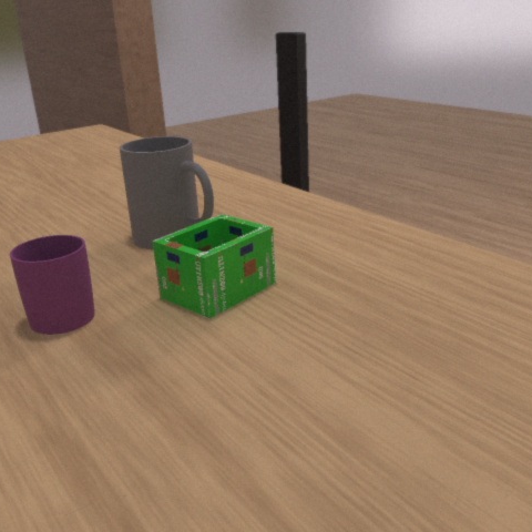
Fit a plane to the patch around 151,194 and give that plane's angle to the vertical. 0°.
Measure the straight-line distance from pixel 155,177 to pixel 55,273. 18.2 cm.
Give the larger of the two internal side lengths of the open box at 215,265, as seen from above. 6.7 cm.
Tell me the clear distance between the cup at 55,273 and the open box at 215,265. 5.5 cm.
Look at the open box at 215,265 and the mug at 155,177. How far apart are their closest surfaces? 4.5 cm.
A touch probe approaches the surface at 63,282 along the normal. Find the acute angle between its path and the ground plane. 1°.
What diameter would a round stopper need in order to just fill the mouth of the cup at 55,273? 5.5 cm.
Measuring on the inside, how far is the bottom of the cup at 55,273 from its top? 5.9 cm.
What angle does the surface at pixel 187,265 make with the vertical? 0°.
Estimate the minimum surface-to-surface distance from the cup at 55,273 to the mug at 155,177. 12.7 cm.
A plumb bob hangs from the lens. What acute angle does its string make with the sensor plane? 24°.
